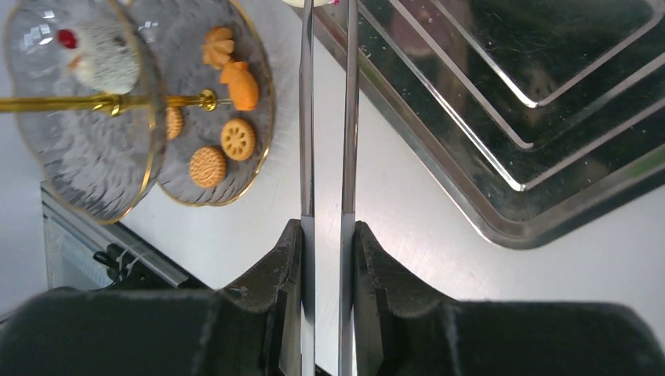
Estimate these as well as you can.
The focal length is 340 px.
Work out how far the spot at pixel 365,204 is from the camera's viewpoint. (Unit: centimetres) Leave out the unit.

32.7

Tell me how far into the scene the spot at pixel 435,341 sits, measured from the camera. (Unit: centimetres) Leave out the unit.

4.6

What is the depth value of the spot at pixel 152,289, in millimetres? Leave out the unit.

507

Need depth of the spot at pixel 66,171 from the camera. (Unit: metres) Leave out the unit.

0.310

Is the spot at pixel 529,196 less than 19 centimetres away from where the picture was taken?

no

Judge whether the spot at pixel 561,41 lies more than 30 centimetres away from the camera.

no

